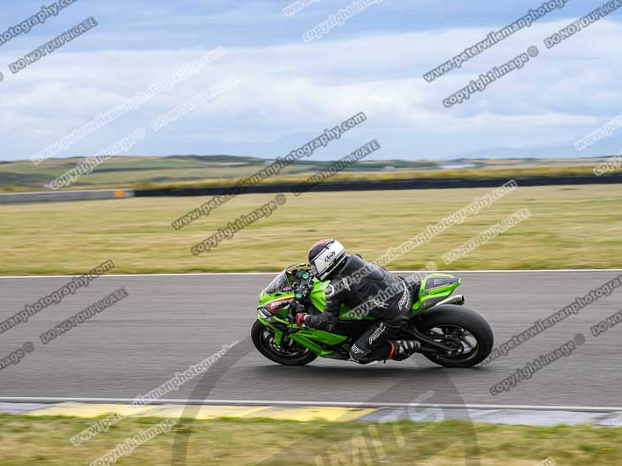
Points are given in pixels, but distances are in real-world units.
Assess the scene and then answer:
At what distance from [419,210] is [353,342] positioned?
3956 centimetres

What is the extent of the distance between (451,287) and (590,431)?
4.46 m

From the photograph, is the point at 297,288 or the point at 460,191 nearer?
the point at 297,288

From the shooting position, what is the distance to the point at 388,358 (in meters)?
16.0

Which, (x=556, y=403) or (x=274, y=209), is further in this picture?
(x=274, y=209)

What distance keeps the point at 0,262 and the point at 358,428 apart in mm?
25937

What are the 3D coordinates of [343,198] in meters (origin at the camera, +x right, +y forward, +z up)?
(1.43, 69.11, 1.55)

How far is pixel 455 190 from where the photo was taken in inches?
2869

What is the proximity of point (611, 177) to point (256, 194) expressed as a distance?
18390mm

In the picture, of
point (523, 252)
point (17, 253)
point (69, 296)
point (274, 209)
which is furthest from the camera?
point (274, 209)

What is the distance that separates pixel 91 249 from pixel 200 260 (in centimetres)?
623

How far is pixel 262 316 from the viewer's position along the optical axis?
16615 millimetres

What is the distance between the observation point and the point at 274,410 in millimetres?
13965

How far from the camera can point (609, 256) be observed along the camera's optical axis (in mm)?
31196

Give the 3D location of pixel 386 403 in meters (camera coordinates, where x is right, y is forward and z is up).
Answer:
(0.67, 13.95, -1.52)

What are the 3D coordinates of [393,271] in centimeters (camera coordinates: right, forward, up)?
(158, 2996, -74)

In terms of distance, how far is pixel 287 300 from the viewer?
53.9 feet

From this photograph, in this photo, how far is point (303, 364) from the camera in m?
17.1

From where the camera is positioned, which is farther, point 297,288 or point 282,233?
point 282,233

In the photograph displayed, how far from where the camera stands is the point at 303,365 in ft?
56.2

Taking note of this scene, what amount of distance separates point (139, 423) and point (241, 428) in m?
1.05

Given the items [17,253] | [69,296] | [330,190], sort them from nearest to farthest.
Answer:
[69,296] → [17,253] → [330,190]

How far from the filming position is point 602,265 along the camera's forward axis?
1148 inches
